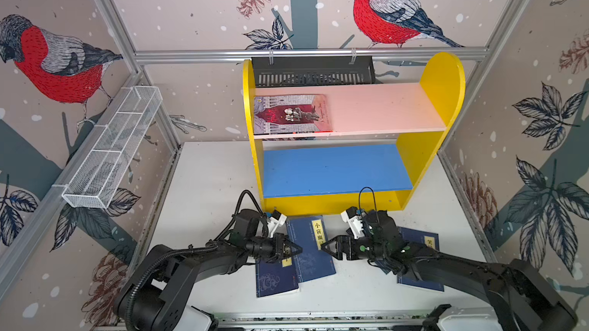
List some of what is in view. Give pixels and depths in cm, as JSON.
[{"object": "red illustrated book", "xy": [274, 114], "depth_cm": 71.9}, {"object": "white wire mesh basket", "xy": [126, 124], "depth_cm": 85.7}]
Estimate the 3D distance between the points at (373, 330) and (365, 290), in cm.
10.5
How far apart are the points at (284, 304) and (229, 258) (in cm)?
28.8
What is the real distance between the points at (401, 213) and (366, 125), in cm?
45.2
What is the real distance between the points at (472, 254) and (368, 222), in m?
0.471
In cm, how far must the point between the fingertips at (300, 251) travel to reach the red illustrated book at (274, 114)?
41.2
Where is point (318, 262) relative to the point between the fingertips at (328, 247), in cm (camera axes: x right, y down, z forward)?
-3.0, 4.5, 0.1
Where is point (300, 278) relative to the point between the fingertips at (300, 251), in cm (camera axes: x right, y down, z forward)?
-0.3, 6.4, -4.3
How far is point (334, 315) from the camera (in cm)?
80.8
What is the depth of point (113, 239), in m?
0.866
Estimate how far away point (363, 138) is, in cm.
125.7
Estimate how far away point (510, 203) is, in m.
0.864
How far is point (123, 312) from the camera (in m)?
0.437
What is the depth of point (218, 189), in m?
1.078
